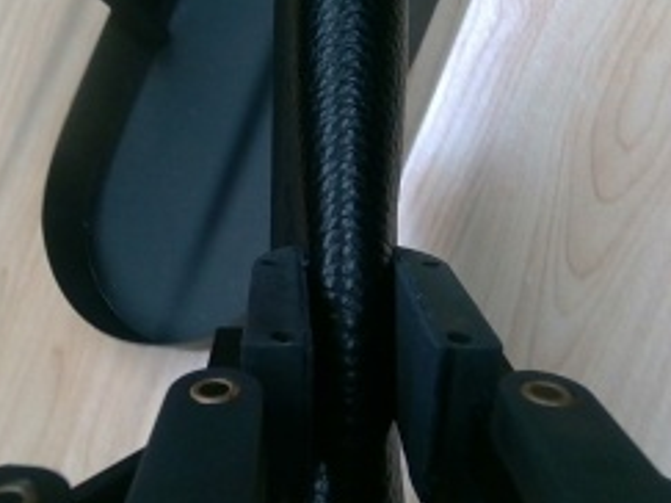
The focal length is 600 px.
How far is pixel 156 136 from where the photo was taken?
31.2 centimetres

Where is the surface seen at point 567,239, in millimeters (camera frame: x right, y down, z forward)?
(86, -5, 232)

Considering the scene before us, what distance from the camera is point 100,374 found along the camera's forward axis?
0.962ft

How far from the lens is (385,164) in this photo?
9.8 cm

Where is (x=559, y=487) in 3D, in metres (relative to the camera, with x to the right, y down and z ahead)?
(0.020, 0.022, 0.056)

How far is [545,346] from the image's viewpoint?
0.744ft

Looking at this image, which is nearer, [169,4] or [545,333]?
[545,333]

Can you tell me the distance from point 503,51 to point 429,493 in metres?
0.219

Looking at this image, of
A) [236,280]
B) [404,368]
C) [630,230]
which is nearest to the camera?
[404,368]

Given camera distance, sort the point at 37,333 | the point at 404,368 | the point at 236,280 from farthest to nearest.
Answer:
the point at 37,333, the point at 236,280, the point at 404,368

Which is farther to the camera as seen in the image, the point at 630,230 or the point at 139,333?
the point at 139,333

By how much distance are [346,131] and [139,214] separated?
0.764 ft

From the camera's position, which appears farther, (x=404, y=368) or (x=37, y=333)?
(x=37, y=333)

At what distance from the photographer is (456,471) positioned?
0.077 m

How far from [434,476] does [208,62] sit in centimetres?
27.7

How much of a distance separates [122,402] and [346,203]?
231 millimetres

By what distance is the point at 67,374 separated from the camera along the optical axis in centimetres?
30.0

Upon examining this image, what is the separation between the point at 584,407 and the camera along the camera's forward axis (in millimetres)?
69

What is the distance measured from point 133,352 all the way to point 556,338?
7.55 inches

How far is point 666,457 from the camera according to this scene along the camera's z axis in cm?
20.6

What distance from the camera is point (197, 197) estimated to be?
0.968ft

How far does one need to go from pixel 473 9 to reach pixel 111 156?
0.195 m

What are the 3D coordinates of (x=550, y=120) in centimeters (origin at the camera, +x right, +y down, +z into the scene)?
(8.4, -5.1, 24.3)
